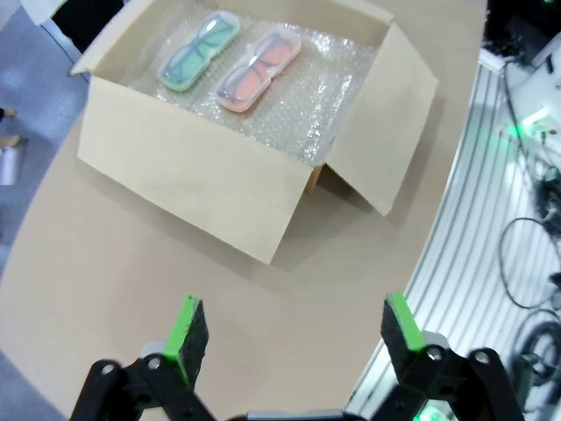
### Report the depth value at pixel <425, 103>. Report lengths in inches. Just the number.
15.9

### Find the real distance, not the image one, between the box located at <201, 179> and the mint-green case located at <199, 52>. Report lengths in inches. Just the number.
8.8

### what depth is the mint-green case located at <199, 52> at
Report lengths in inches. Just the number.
17.3

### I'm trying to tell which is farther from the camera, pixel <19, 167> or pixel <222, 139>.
pixel <19, 167>

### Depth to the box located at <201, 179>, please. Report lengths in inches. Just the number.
14.7

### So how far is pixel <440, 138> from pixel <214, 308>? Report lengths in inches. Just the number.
16.3

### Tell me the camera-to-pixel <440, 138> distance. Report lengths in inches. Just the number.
17.3

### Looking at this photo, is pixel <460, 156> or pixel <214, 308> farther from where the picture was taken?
pixel <460, 156>

